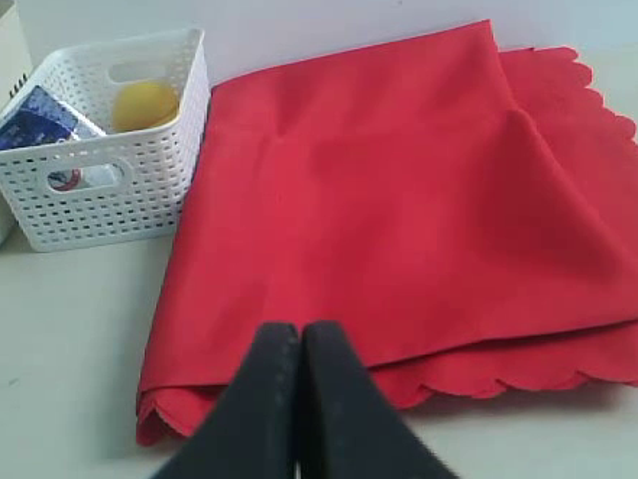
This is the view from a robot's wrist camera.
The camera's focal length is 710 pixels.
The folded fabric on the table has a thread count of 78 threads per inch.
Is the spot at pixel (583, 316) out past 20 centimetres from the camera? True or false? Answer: true
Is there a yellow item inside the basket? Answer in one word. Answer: Yes
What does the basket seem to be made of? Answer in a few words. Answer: Perforated plastic
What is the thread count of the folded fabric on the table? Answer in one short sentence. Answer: The fabric has a thread count of 78 threads per inch.
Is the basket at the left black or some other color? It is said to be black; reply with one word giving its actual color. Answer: White
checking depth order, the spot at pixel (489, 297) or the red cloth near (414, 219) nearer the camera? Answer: the spot at pixel (489, 297)
